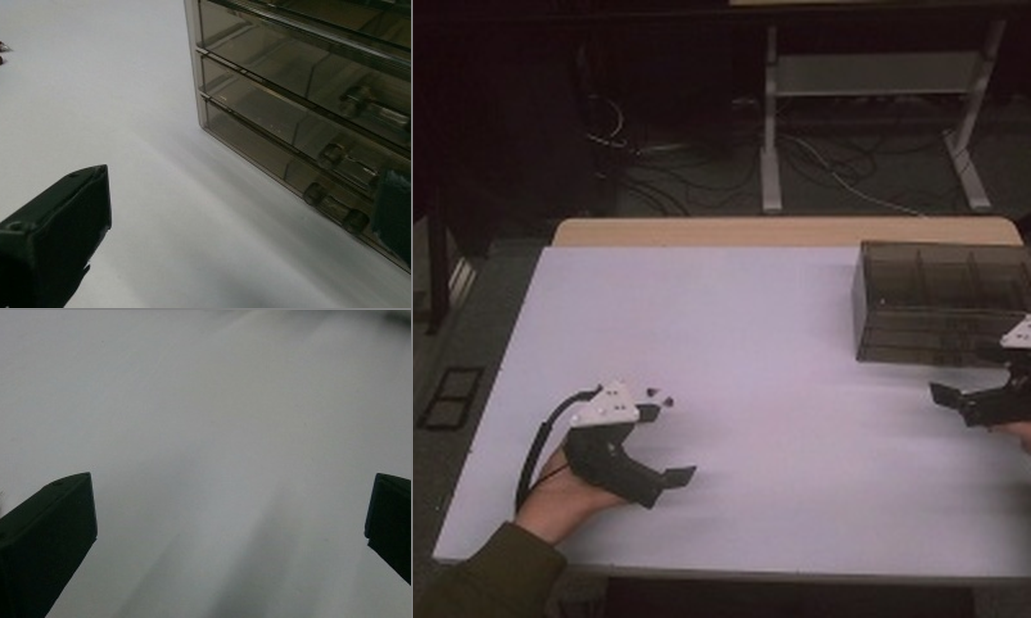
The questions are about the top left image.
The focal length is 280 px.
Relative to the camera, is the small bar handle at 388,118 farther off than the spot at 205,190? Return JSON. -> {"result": false}
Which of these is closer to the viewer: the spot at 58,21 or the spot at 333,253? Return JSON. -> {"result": "spot at 333,253"}
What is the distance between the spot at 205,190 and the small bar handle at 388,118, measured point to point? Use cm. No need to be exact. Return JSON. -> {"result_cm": 12}
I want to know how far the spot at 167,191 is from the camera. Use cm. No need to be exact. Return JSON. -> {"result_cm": 19}
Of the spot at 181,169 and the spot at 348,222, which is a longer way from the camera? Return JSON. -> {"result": "spot at 181,169"}
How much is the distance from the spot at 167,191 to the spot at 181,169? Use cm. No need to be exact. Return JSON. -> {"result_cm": 2}
